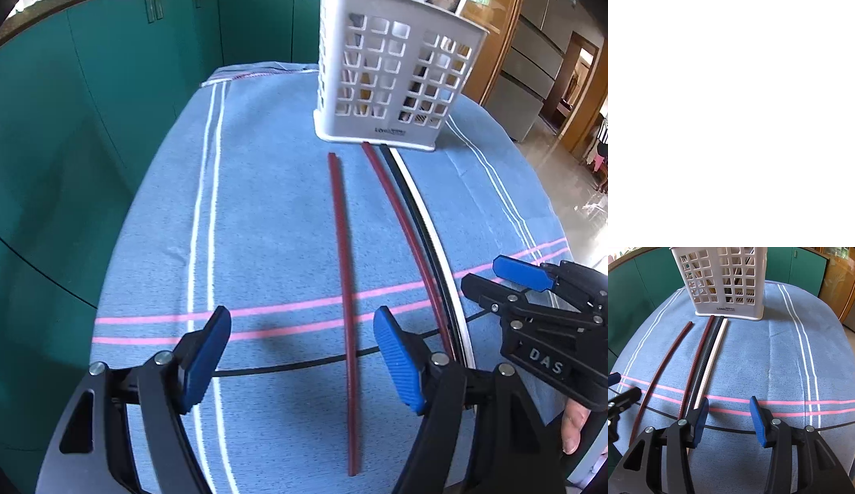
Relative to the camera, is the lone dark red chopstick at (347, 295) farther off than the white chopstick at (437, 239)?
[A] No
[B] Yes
[A]
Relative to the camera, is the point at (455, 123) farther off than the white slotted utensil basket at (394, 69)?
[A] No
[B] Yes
[B]
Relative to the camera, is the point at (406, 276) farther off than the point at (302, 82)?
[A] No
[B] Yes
[A]
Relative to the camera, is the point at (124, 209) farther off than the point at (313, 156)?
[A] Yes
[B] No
[A]
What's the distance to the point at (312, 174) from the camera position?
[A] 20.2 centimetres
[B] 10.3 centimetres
[A]
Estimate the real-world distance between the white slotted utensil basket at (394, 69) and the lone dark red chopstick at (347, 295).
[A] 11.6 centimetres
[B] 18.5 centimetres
[B]
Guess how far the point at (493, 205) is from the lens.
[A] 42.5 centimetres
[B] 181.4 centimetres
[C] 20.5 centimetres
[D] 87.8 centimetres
[C]
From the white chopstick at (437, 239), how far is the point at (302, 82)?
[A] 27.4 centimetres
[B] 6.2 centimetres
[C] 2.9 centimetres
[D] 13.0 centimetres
[A]
